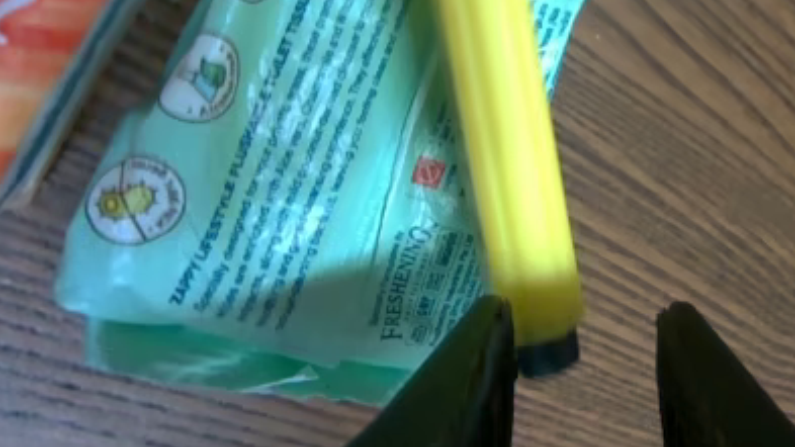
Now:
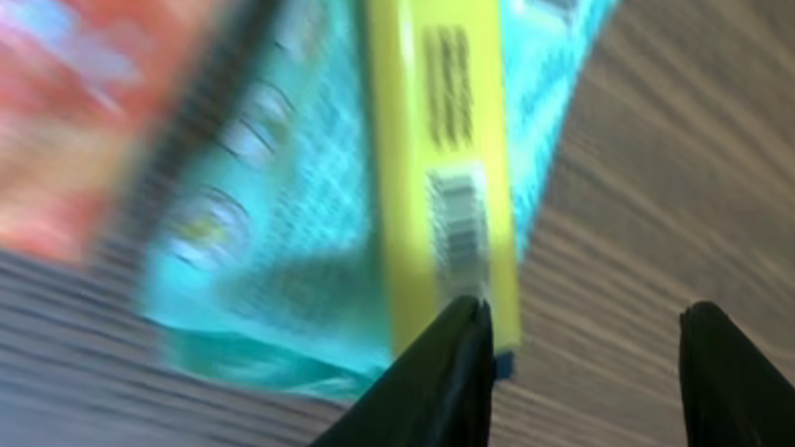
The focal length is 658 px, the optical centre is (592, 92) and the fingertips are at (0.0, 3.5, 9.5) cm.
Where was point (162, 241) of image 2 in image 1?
[86, 216]
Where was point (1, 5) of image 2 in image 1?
out of view
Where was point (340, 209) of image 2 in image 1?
[305, 182]
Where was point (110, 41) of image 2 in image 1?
out of view
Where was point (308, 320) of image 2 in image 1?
[267, 311]
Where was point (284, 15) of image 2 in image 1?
out of view
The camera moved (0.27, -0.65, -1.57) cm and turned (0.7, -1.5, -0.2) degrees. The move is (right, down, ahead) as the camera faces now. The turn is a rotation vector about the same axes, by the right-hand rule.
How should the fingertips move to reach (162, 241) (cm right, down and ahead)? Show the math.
Same point in image 1: (86, 216)
Lens distortion: small
Corrected for the turn = (86, 216) rotated by (-0.7, 1.5, 0.2) degrees = (111, 220)
Shift in x = 111 - 162 = -51 px
Pixels from centre = 111 - 592 = -481 px
Depth = (focal length × move right - pixels from centre × move ahead) / shift = (658 × 0.27 - (-481) × (-1.57)) / (-51) = (177.66 - 755.17) / (-51) = -577.51 / (-51) = 11.3 cm
Right of the camera = (x - centre x) × depth / focal length = (162 - 592) × 11.3 / 658 = -7.4 cm
Down from the camera = (y - centre y) × depth / focal length = (241 - 92) × 11.3 / 658 = 2.6 cm
Offset = (right, down, depth) - fingertips = (-7.4, 2.6, 11.3) - (0.0, 3.5, 9.5) = (-7.4, -0.9, 1.8) cm
Is that point where the fingertips would close? no
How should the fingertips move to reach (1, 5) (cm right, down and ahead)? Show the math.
Same point in image 1: out of view, so can't triangulate
Depth by eye ≈ 9.6 cm
Right of the camera = (x - centre x) × depth / focal length = (1 - 592) × 9.6 / 658 = -8.6 cm
Down from the camera = (y - centre y) × depth / focal length = (5 - 92) × 9.6 / 658 = -1.3 cm
Offset = (right, down, depth) - fingertips = (-8.6, -1.3, 9.6) - (0.0, 3.5, 9.5) = (-8.6, -4.8, 0.1) cm
Is that point where the fingertips would close? no
